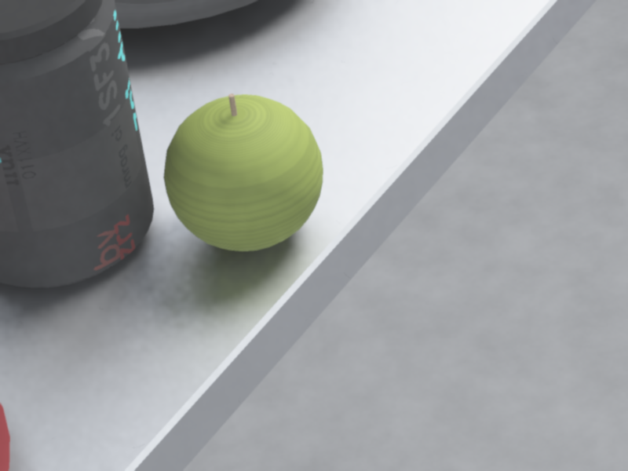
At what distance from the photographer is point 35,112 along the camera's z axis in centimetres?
89.1

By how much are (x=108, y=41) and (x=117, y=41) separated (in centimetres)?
1.1

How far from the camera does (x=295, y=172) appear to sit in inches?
36.52

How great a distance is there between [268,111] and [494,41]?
17.1 cm

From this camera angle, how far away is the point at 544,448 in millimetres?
2118

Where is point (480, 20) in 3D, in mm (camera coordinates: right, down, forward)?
(82, -106, 1078)

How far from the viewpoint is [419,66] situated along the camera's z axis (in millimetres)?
1054

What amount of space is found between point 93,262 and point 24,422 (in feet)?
0.284

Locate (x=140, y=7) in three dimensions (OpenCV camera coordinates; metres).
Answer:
(-0.087, -0.115, 1.105)

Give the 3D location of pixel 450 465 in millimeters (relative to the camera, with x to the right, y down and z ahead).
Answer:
(131, 221, 2114)

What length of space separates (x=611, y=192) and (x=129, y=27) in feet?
4.576

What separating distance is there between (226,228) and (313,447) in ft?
4.066

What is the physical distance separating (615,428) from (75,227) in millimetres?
1273

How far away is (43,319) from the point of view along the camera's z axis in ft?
3.092

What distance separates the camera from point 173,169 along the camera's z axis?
36.83 inches

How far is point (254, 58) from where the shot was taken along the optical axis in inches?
42.23

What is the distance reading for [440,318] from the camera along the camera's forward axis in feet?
7.458

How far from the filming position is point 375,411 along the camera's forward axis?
2.179 meters
